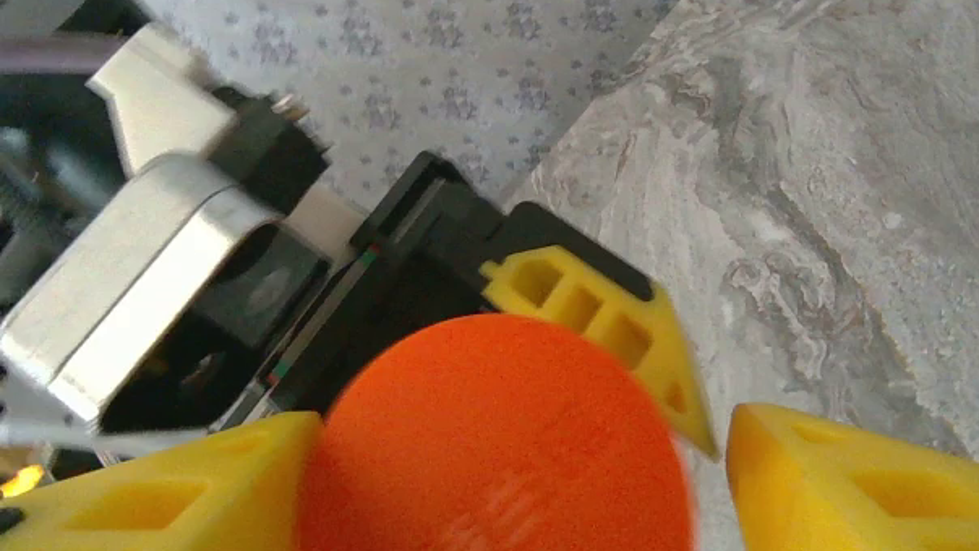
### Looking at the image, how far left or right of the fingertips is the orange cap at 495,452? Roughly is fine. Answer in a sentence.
Centering the tool tip on the orange cap at 495,452 calls for a sideways translation of 4 mm to the left.

